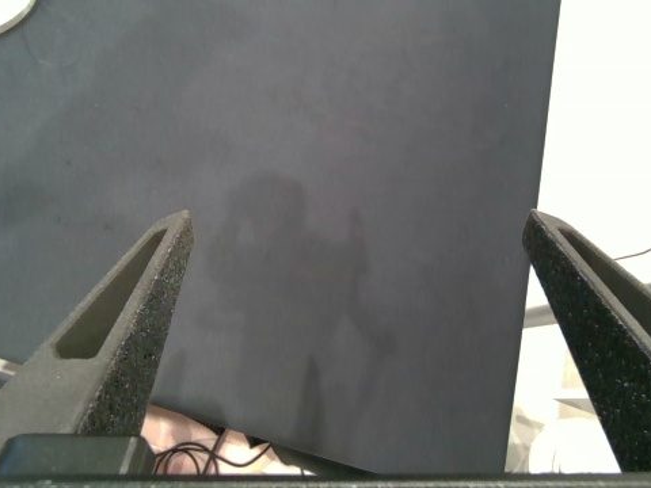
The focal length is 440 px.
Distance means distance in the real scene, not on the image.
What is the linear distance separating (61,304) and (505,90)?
0.472 m

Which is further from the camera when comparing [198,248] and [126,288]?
[198,248]

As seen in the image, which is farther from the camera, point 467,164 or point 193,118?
point 467,164

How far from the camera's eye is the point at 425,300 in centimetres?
39.2

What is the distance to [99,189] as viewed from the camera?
331 millimetres

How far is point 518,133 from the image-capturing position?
0.473 meters

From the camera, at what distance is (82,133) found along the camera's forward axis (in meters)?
0.338

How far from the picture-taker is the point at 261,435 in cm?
32.3

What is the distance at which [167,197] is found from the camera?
1.132 feet

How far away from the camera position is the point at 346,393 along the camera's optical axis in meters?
0.351

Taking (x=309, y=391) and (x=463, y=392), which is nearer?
(x=309, y=391)

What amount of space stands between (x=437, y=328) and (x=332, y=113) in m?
0.218

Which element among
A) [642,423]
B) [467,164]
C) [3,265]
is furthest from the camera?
[467,164]

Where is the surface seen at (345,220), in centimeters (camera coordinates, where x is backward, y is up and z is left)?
(-38.8, 2.1, -1.7)

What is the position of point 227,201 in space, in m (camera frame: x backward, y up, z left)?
(-0.359, 0.035, 0.081)

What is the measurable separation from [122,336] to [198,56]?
36.3cm

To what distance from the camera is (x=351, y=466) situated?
0.339 meters

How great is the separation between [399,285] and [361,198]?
0.084 meters

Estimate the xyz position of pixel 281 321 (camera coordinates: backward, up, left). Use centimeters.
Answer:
(-34.9, -6.2, 3.5)

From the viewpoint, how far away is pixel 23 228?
308 mm

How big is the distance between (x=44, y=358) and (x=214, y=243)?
27.5cm

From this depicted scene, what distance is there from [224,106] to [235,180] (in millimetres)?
70

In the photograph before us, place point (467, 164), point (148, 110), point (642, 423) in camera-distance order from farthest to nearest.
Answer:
point (467, 164)
point (148, 110)
point (642, 423)
